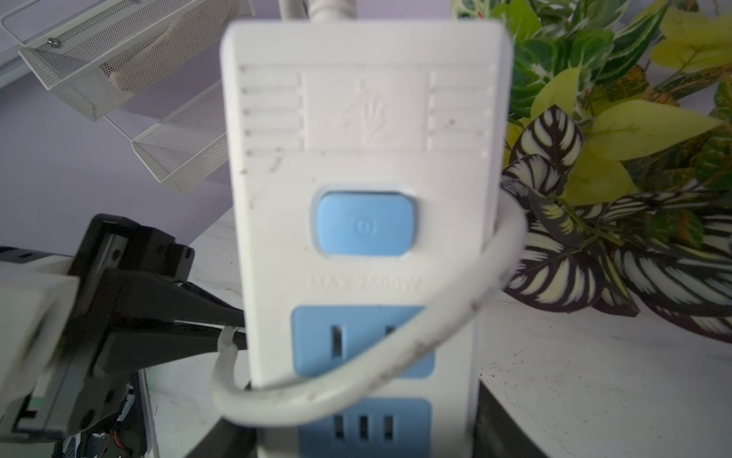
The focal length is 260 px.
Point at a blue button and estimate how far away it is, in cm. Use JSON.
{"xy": [364, 221], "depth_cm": 5.4}
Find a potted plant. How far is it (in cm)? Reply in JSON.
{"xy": [618, 170], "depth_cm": 15.6}
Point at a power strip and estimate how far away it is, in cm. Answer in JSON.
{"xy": [367, 110], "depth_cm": 5.1}
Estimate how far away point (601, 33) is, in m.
0.151
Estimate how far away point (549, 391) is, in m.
0.288
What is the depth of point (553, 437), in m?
0.267
